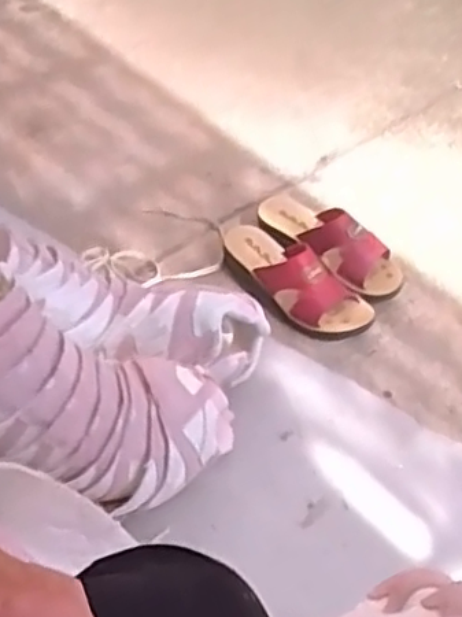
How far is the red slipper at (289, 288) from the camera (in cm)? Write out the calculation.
Edge pixels: (230, 227), (358, 332)
Real size parallel to the image plane ≈ 21.5 cm
Apparent size = sqrt((358 - 230)^2 + (332 - 227)^2) = 166 px
Focal length ≈ 820 px
Distance from the camera = focal length * real size / apparent size = 820 * 21.5 / 166 = 106.2 cm
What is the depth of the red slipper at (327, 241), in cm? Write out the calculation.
Edge pixels: (264, 199), (399, 290)
Real size parallel to the image plane ≈ 22.2 cm
Apparent size = sqrt((399 - 264)^2 + (290 - 199)^2) = 163 px
Distance from the camera = focal length * real size / apparent size = 820 * 22.2 / 163 = 111.7 cm
